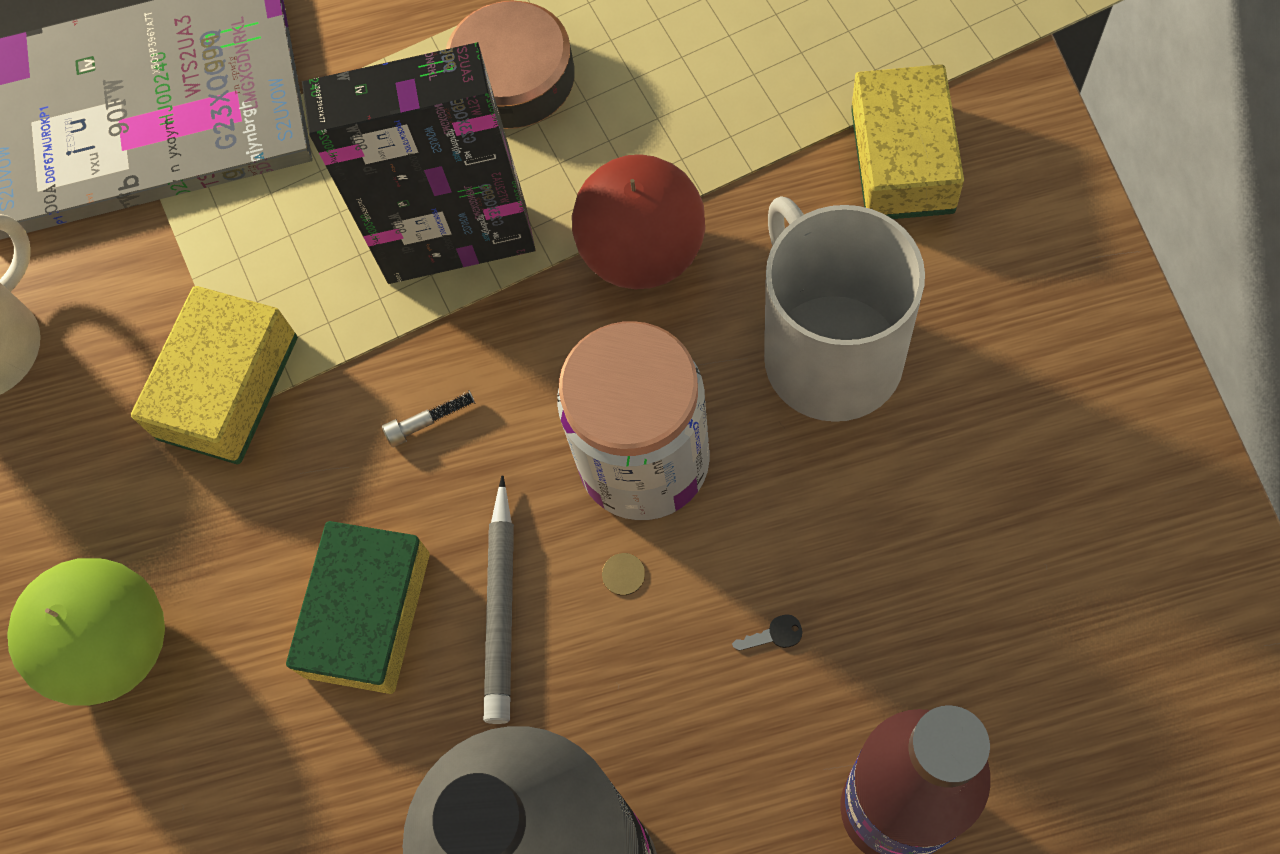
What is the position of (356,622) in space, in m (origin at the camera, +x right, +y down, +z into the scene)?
(-0.162, 0.112, 0.787)

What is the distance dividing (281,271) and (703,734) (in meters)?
0.411

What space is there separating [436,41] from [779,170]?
0.864ft

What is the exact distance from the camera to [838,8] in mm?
956

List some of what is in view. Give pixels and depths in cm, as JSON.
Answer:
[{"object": "sponge", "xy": [907, 141], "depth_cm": 86.6}, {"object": "can", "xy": [521, 58], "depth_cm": 91.8}]

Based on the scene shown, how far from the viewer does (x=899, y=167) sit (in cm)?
85.9

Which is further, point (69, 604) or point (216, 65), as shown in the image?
point (216, 65)

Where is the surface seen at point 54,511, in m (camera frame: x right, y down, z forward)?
(-0.367, 0.053, 0.864)

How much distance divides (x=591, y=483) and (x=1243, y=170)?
704mm

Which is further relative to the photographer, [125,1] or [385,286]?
[125,1]

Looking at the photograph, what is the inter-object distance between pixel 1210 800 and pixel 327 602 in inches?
19.79

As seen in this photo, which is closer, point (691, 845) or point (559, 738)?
point (559, 738)

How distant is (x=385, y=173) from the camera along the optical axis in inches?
31.01

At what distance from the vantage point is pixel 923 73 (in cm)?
88.4

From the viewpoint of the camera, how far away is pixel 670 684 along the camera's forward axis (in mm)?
794

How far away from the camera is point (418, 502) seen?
2.780 feet

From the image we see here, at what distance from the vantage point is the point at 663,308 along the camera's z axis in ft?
2.899

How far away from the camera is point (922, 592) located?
2.635 feet
